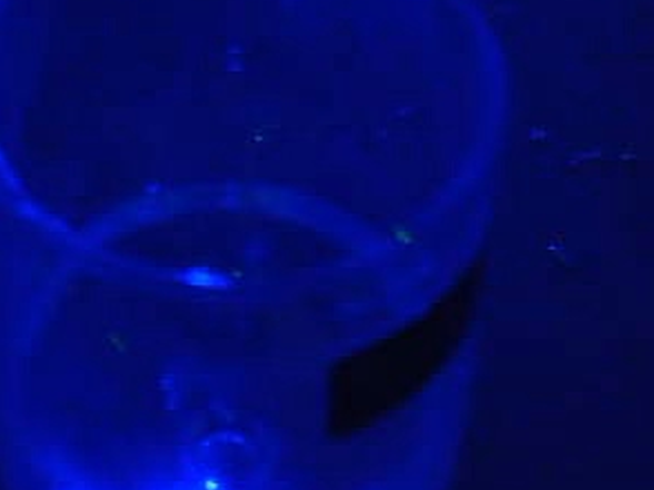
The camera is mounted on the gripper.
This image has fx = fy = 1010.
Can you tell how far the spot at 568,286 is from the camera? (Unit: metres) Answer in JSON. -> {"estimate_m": 0.359}
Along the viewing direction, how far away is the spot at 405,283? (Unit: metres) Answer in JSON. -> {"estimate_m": 0.100}
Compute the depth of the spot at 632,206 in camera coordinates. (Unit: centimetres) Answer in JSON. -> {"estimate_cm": 37.9}
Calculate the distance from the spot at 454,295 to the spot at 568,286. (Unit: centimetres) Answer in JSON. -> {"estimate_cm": 25.9}
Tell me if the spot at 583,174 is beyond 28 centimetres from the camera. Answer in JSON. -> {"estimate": true}
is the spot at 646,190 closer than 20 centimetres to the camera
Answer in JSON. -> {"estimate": false}
